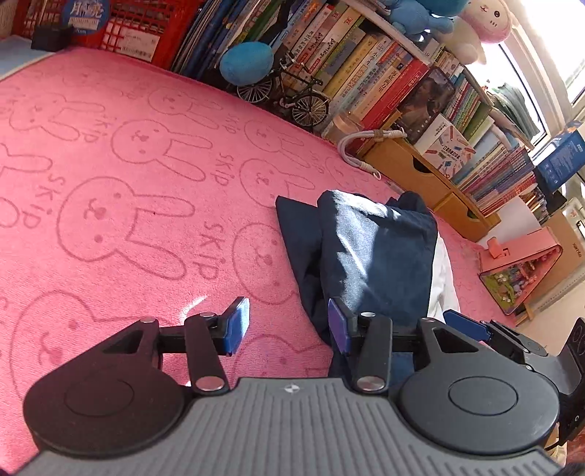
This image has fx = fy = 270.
**How far is the point at 413,181 from where the picture was taken, in millimetres? Roughly is fine.**
529 mm or so.

**Depth to the point at 244,249, please. Use millimetres. Roughly is fine.**
Estimated at 217 mm.

**How far are the point at 434,127 and the pink rabbit-print blanket located at 128,183 from each other, in millimetres? Roughly is fine.**
roughly 529 mm

**Less than 300 mm from the camera: is that where the pink rabbit-print blanket located at 128,183 is? Write 1 for yes and 0 for no.**
1

